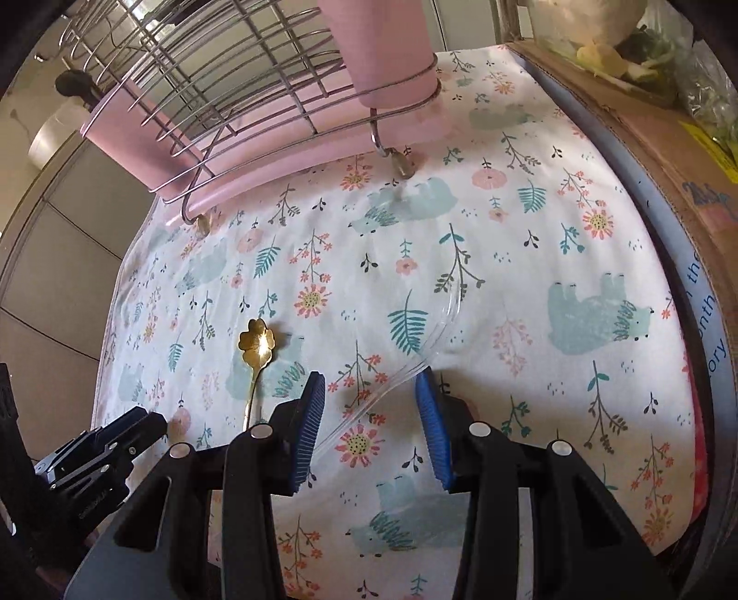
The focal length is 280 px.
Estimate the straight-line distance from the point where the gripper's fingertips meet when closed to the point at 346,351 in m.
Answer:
0.021

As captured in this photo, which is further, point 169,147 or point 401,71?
point 169,147

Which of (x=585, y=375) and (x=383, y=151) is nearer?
(x=585, y=375)

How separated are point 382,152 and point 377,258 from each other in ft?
0.225

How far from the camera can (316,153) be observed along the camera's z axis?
0.164 meters

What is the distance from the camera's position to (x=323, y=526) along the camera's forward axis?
0.100 metres

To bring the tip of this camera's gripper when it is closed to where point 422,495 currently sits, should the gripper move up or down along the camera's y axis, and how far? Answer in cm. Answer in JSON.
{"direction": "down", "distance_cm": 4.4}

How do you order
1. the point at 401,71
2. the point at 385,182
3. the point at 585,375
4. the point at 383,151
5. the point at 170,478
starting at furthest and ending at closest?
the point at 385,182 → the point at 383,151 → the point at 401,71 → the point at 585,375 → the point at 170,478

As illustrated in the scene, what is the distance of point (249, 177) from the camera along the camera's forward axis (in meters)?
0.178

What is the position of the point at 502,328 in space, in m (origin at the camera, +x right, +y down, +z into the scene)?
(0.061, 0.011, 0.121)

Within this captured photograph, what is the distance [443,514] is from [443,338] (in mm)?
81

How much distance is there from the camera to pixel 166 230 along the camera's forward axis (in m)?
0.252

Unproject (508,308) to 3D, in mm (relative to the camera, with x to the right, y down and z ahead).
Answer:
(64, 2, 123)

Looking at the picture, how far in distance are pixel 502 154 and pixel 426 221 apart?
7.9 cm

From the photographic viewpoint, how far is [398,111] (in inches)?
5.67

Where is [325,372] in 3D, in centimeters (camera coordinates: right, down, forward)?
(-2.3, 3.4, 13.8)

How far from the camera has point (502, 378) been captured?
112mm

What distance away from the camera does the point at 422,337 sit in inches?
5.18

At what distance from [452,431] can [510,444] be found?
0.019 metres

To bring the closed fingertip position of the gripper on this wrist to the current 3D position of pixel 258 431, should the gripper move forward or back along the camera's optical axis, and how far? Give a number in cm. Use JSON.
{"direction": "back", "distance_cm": 5.2}

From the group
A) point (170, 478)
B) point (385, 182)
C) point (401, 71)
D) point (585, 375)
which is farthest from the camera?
point (385, 182)

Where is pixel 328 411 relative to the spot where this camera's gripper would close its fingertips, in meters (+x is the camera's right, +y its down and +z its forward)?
(-0.022, 0.015, 0.000)

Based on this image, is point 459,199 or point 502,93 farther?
point 502,93

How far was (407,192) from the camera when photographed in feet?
0.553

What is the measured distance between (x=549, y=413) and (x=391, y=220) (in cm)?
13.2

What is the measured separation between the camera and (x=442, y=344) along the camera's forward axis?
127mm

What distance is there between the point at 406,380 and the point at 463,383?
0.026m
